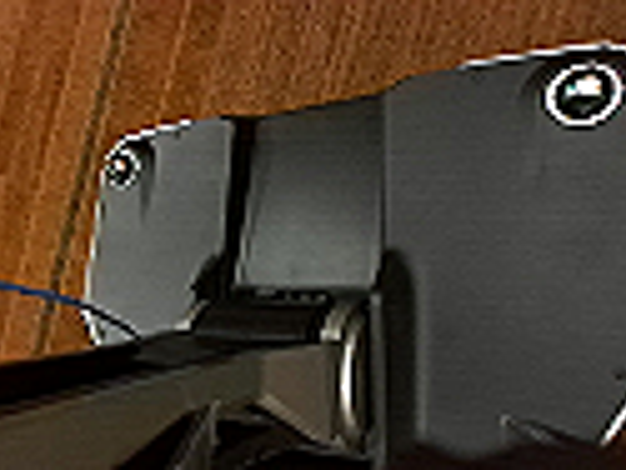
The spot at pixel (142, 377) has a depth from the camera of 21.7 cm.
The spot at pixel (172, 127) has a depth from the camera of 59.2 cm.
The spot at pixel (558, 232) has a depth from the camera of 39.4 cm.
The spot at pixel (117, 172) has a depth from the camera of 61.0 cm.
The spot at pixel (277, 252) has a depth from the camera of 52.5 cm.
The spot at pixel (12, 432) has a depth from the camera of 15.9 cm.
